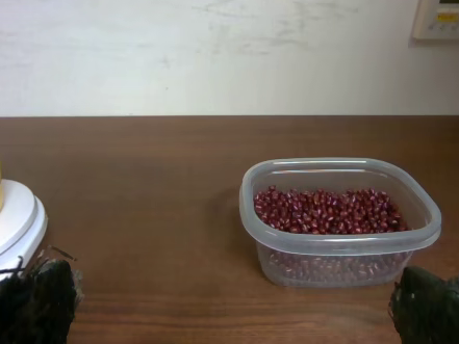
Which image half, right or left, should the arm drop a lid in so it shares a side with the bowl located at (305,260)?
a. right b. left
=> a
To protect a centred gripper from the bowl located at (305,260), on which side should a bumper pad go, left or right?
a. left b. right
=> b
